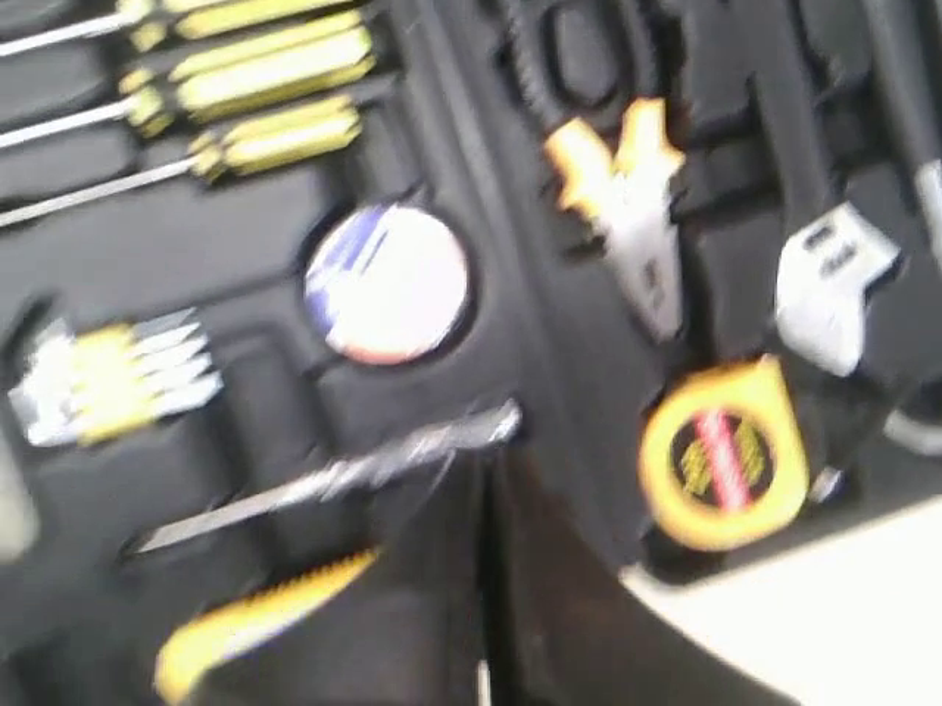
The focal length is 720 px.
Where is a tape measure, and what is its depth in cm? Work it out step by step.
Location: (724, 462)
Opposite edges: (695, 375), (746, 543)
Size in the image = sqrt((746 - 695)^2 + (543 - 375)^2) = 176 px
Physical size: about 6.3 cm
Depth = focal length * physical size / size in the image = 720 * 6.3 / 176 = 25.8 cm
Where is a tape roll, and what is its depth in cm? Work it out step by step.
Location: (387, 280)
Opposite edges: (305, 286), (468, 286)
Size in the image = 468 - 305 = 163 px
Physical size: about 5.5 cm
Depth = focal length * physical size / size in the image = 720 * 5.5 / 163 = 24.3 cm
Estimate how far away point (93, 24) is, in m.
0.233
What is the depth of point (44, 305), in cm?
23.6
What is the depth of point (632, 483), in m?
0.263
